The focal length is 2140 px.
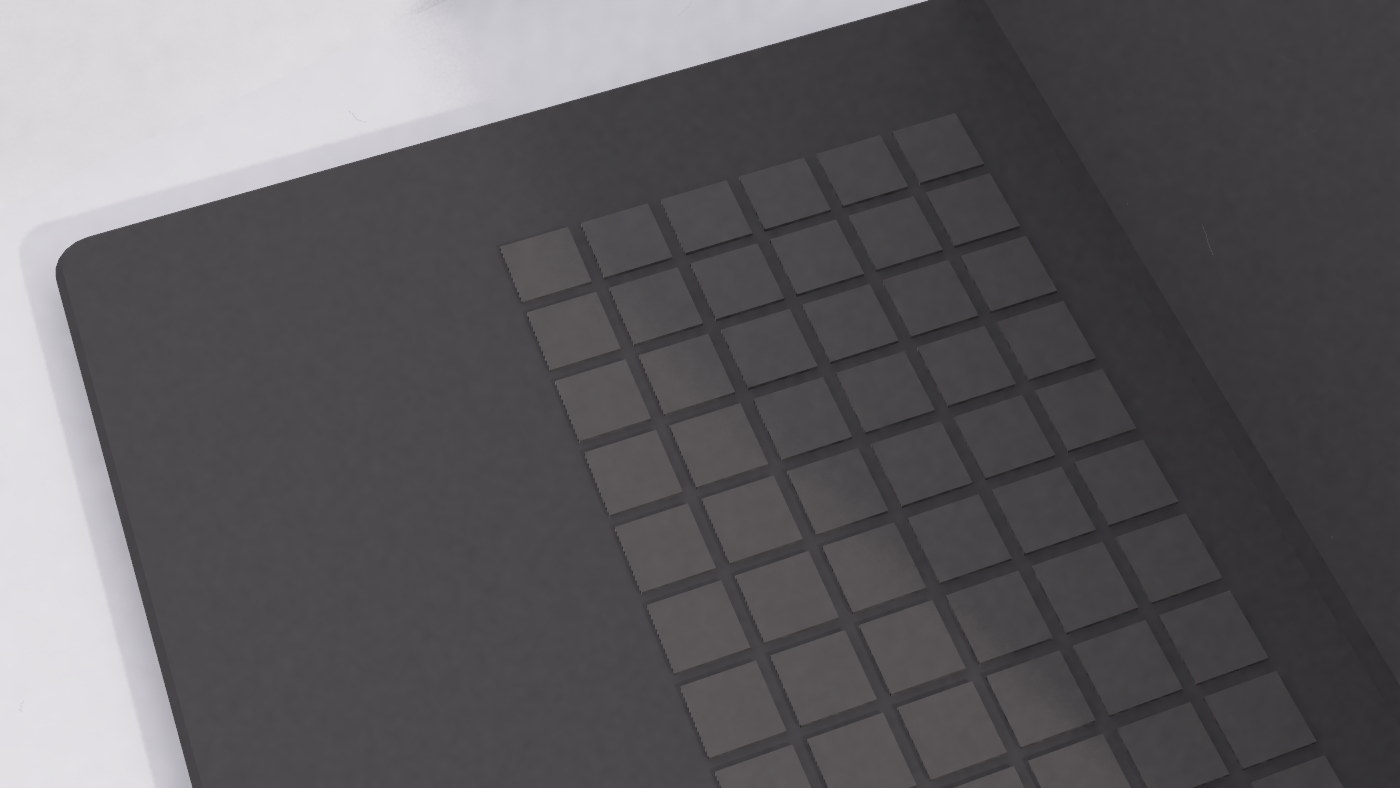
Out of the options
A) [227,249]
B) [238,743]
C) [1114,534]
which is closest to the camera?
[238,743]

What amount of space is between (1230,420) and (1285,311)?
37 mm

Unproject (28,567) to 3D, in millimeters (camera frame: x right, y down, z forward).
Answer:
(-140, 36, 446)

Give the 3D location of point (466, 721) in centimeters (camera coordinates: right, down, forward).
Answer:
(-4.5, 6.3, 41.5)

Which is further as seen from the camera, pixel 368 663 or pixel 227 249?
pixel 227 249

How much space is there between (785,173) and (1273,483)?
5.09 inches

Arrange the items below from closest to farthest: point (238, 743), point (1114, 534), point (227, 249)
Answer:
point (238, 743), point (1114, 534), point (227, 249)

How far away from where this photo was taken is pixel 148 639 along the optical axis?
0.44 metres

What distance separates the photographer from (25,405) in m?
0.47

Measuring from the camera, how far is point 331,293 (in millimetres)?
470

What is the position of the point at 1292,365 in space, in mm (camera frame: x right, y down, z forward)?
(116, -6, 421)

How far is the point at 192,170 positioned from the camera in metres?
0.50

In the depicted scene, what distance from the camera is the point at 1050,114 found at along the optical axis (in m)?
0.49

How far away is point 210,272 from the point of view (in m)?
0.47

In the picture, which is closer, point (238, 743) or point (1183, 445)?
point (238, 743)

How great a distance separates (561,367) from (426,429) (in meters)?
0.03

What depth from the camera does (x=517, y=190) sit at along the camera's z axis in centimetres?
48.6

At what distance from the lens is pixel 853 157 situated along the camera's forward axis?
0.49m

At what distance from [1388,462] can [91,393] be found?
264mm

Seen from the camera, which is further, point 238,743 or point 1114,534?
point 1114,534

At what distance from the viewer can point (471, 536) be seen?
437 mm

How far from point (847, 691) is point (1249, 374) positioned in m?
0.10

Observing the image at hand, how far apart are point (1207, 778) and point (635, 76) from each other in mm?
218
